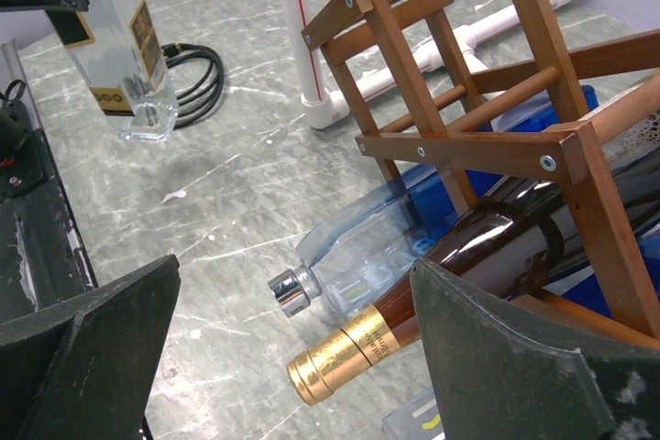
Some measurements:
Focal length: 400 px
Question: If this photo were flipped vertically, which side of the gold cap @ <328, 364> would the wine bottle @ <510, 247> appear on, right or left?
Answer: Right

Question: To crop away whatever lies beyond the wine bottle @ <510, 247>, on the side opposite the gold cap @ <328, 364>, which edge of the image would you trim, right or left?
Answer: Right

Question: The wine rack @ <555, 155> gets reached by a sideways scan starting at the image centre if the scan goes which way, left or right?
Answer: Right

